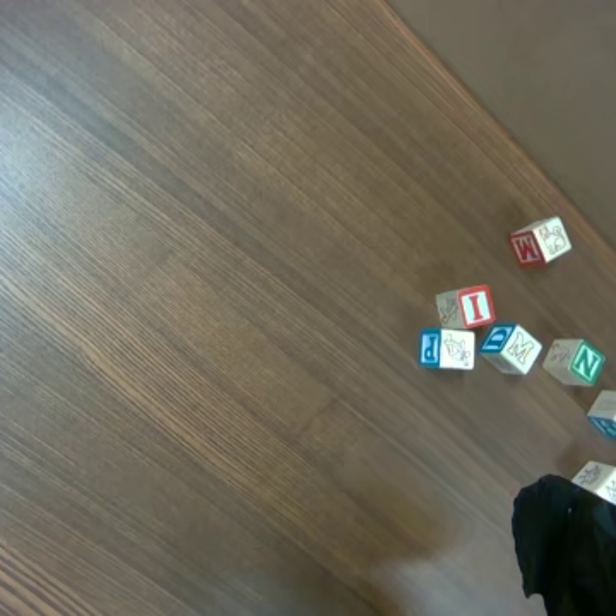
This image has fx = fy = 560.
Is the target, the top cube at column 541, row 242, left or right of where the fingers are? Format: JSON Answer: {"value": "right"}
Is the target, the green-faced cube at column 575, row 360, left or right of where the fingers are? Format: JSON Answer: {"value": "right"}
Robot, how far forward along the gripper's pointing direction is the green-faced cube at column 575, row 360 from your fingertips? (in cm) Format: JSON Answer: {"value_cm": 32.5}
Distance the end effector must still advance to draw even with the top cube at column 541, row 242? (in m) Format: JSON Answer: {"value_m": 0.367}
